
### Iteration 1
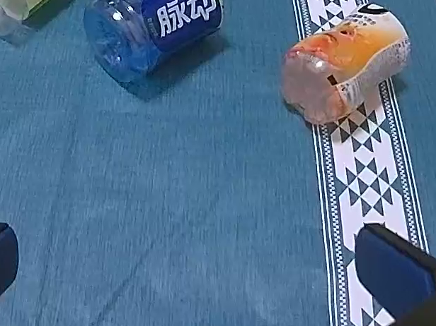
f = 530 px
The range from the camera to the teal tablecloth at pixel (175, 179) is 13.5 inches.
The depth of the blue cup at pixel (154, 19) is 13.9 inches.

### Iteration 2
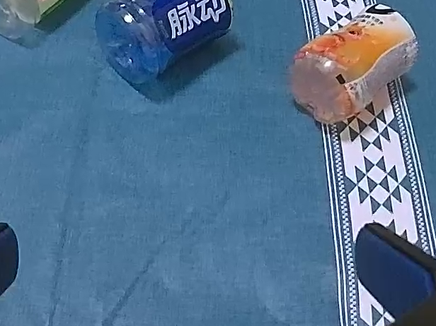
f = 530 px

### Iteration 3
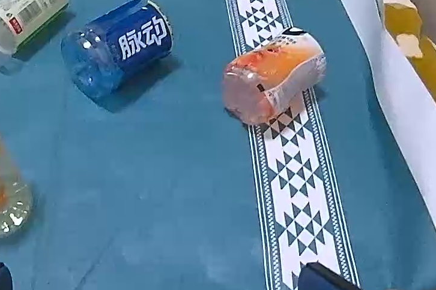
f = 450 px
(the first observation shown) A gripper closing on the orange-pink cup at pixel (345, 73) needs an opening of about 2.1 inches.
